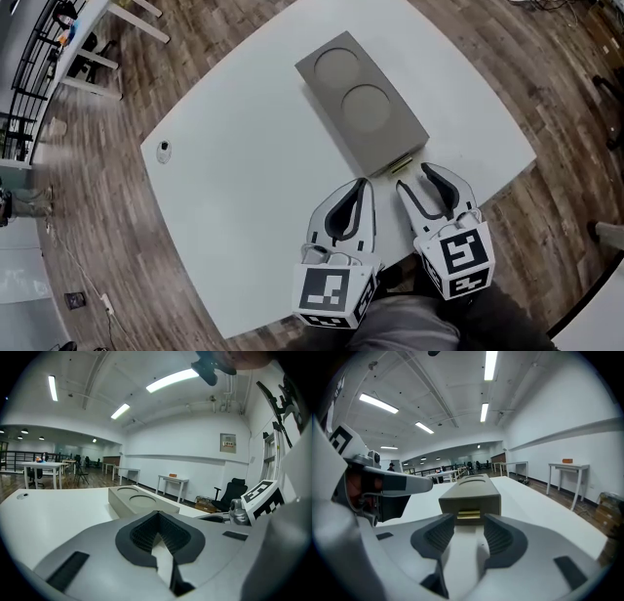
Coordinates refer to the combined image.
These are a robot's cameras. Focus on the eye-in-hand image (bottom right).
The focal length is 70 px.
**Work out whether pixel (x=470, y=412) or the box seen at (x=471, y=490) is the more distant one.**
Pixel (x=470, y=412).

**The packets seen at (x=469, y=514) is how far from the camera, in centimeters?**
12.5 cm.

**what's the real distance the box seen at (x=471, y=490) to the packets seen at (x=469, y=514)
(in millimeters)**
53 mm.

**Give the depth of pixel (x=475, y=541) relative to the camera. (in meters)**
0.102 m.

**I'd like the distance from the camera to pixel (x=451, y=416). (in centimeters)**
289.8 cm.

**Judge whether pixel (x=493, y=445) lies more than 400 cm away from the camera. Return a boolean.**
True

